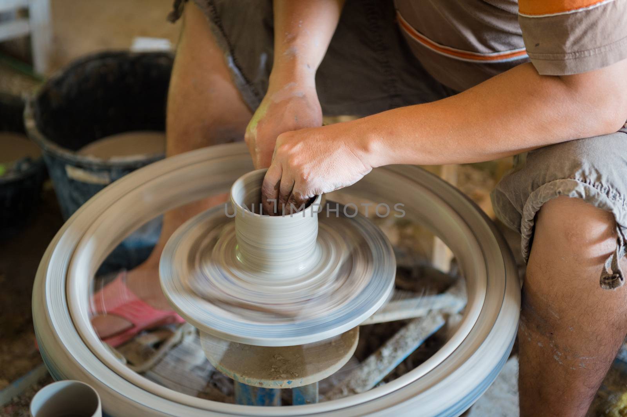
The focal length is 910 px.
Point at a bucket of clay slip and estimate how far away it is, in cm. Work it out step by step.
Location: (103, 132)
Endpoints: (102, 271), (103, 53)
Size in pixels = √((103 - 102)² + (271 - 53)²) = 218 px
True size ≈ 40.5 cm
Depth = focal length × true size / size in pixels = 910 × 40.5 / 218 = 169.1 cm
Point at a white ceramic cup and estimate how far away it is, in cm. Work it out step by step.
Location: (273, 231)
Endpoints: (232, 186), (307, 268)
Size in pixels = √((307 - 232)² + (268 - 186)²) = 111 px
True size ≈ 12.4 cm
Depth = focal length × true size / size in pixels = 910 × 12.4 / 111 = 101.7 cm
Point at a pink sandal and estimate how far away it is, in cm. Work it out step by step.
Location: (129, 311)
Endpoints: (93, 296), (183, 322)
Size in pixels = √((183 - 93)² + (322 - 296)²) = 94 px
True size ≈ 12.9 cm
Depth = focal length × true size / size in pixels = 910 × 12.9 / 94 = 124.9 cm
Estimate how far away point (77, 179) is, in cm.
142.7
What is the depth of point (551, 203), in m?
0.972
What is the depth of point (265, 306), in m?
1.007
